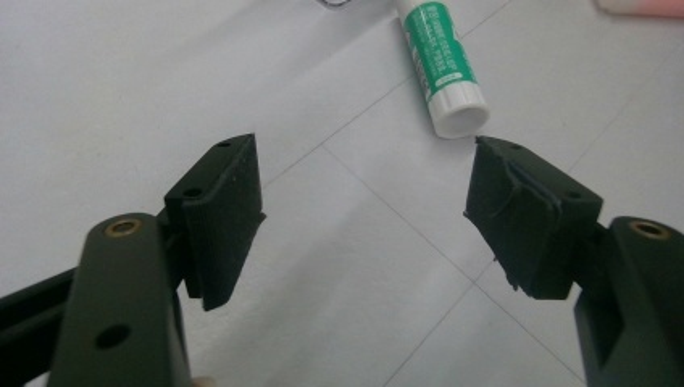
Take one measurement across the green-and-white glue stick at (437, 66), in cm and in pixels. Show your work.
True size ≈ 2.5 cm
Opposite edges: (416, 73), (467, 58)
Size in the image = √((467 - 416)² + (73 - 58)²) = 53 px
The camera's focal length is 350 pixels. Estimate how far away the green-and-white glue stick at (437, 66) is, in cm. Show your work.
Distance from the camera = focal length × true size / size in the image = 350 × 2.5 / 53 = 16.5 cm
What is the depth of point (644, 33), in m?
0.210
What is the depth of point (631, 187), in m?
0.162
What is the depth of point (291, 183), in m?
0.162
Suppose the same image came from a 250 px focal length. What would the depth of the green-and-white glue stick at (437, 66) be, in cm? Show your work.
Distance from the camera = focal length × true size / size in the image = 250 × 2.5 / 53 = 11.8 cm
